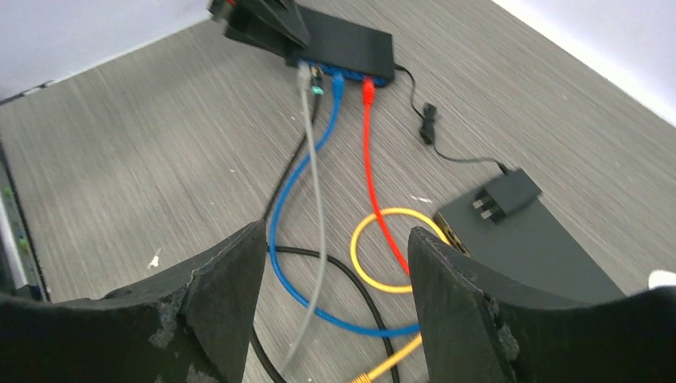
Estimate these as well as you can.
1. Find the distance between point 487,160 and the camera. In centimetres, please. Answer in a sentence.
Point 487,160 is at a depth of 41.0 cm.
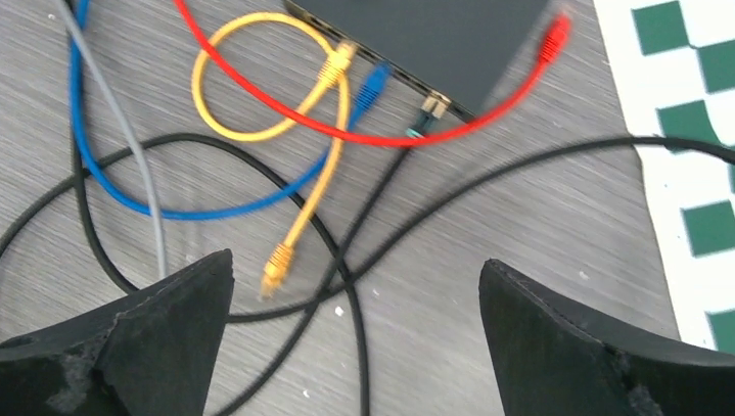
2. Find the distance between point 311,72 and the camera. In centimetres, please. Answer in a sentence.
Point 311,72 is at a depth of 32.2 cm.
